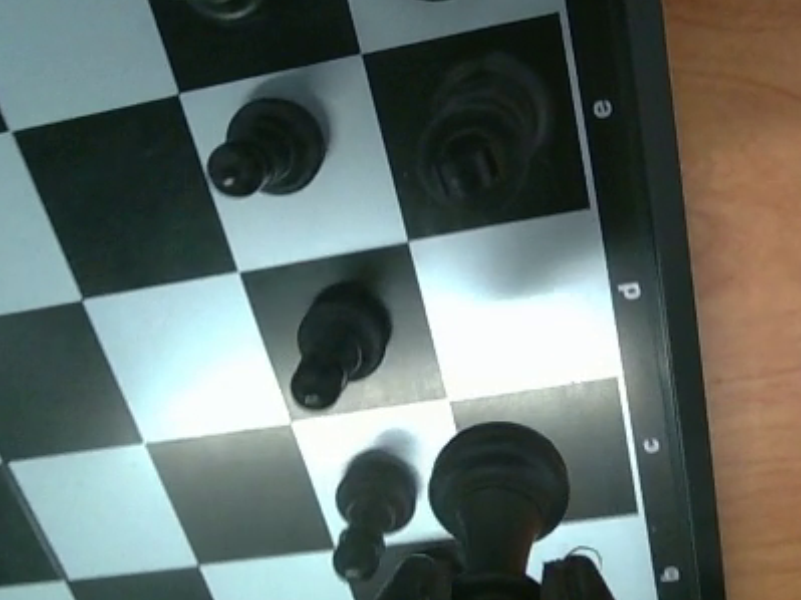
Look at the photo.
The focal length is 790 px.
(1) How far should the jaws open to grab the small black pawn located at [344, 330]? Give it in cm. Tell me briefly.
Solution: The small black pawn located at [344, 330]: about 1.5 centimetres.
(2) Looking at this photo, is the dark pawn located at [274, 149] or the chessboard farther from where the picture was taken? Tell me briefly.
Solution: Farther: the chessboard
